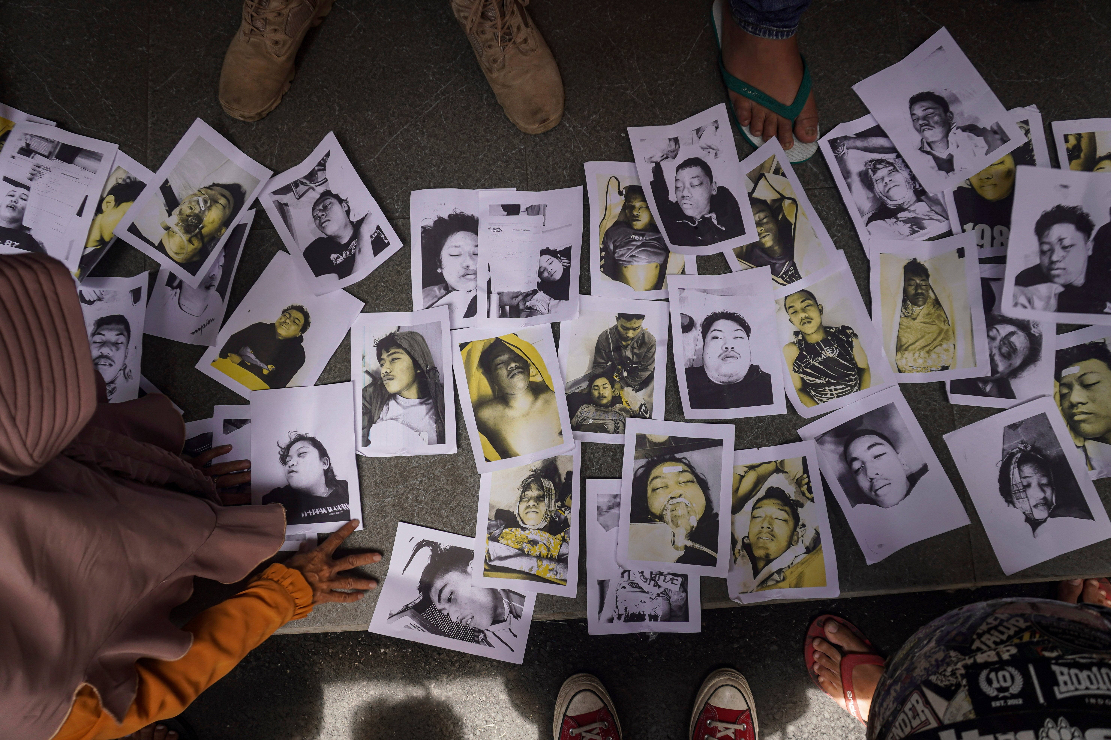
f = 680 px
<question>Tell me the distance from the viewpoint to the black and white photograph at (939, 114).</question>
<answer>104.1 centimetres</answer>
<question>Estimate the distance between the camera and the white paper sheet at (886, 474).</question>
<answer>101.2 centimetres</answer>
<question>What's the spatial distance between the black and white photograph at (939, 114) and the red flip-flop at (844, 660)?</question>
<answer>84.2 centimetres</answer>
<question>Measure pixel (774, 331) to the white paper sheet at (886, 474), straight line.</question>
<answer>26.8 centimetres</answer>
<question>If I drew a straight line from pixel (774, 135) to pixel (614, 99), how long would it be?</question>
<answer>25.4 centimetres</answer>
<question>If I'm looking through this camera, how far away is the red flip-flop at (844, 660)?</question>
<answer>102.0 centimetres</answer>
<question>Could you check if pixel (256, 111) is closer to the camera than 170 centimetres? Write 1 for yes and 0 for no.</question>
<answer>1</answer>
